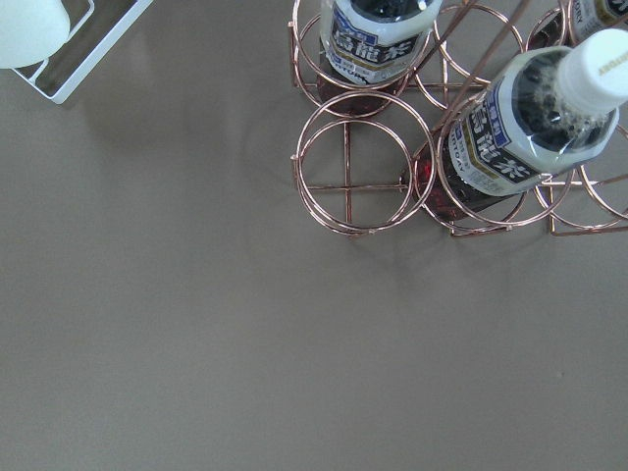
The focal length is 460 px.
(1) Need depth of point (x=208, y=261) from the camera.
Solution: 38.2 cm
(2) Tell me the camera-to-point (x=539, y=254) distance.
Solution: 38.8 cm
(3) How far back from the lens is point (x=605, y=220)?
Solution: 39.3 cm
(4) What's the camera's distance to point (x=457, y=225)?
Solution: 38.7 cm
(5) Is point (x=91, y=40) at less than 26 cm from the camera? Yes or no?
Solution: no
